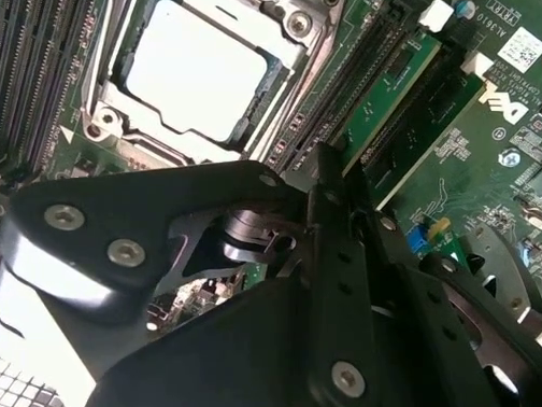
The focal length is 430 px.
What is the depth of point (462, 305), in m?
0.112
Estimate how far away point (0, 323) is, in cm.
7.8
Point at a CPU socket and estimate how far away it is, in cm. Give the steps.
Location: (210, 54)
Opposite edges: (100, 33), (309, 88)
Size in the image = sqrt((309 - 100)**2 + (88 - 33)**2) = 216 px
Physical size ~ 7.9 cm
Depth = focal length * physical size / size in the image = 430 * 7.9 / 216 = 15.7 cm
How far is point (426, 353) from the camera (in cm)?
7.9
